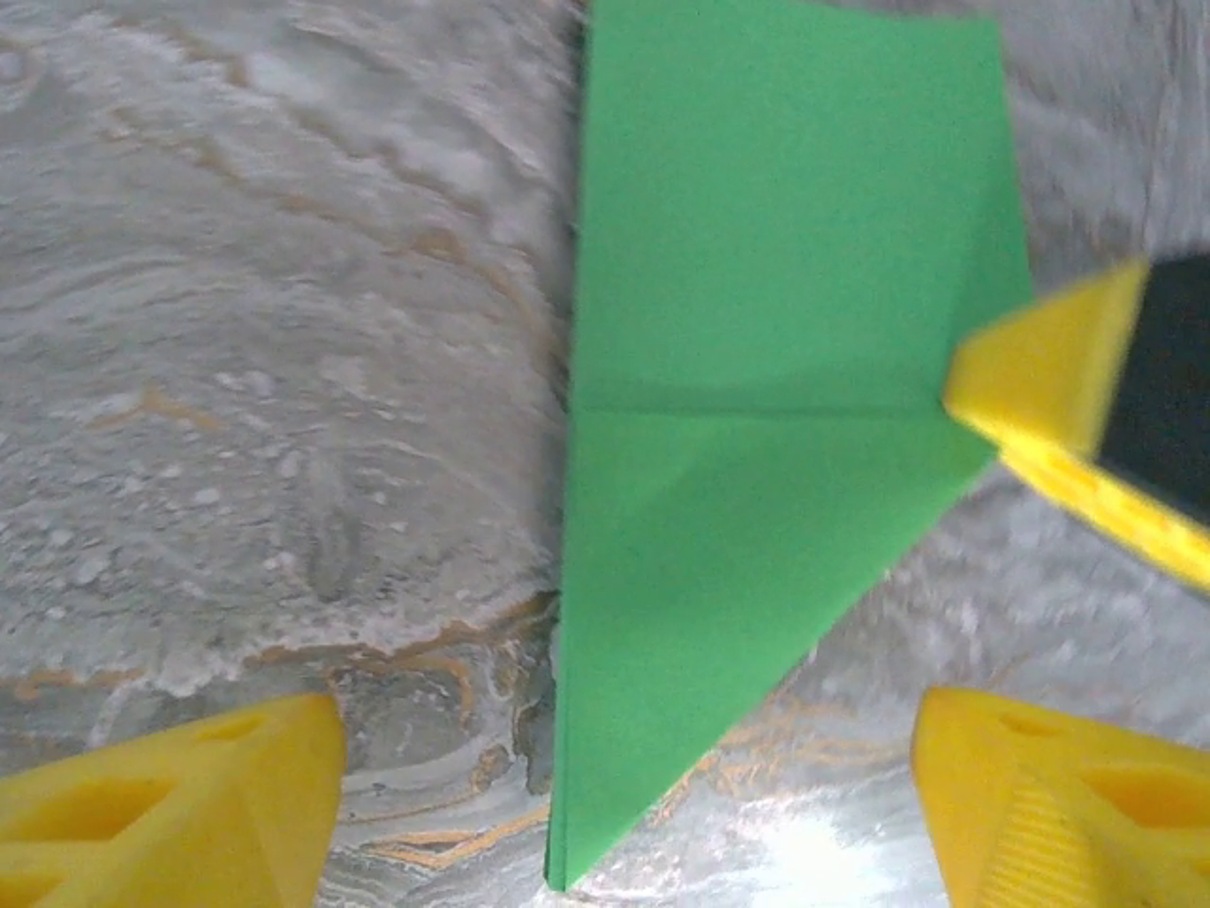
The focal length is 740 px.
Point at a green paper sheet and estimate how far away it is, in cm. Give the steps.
Pixel: (800, 207)
Edges: (572, 439), (987, 460)
Span in the image = √((987 - 572)² + (460 - 439)²) = 416 px
True span ≈ 9.0 cm
Depth = focal length × true span / span in the image = 740 × 9.0 / 416 = 16.0 cm
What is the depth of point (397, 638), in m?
0.150
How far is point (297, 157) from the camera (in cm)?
15.1
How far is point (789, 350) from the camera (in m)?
0.164
